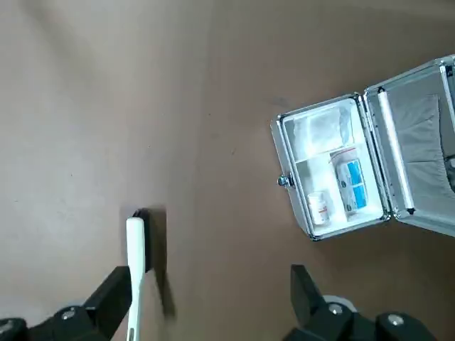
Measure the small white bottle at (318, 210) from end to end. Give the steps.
Actual size: about 6.2 cm
Opposite edges: (315, 192), (321, 224)
Apparent size = sqrt((321 - 315)^2 + (224 - 192)^2) = 33 px
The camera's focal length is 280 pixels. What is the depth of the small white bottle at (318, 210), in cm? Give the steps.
Depth = focal length * actual size / apparent size = 280 * 6.2 / 33 = 52.6 cm
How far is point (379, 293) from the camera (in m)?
0.644
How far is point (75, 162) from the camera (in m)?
0.637
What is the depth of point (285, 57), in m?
0.605
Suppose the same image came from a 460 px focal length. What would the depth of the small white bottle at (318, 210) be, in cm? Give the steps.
Depth = focal length * actual size / apparent size = 460 * 6.2 / 33 = 86.4 cm
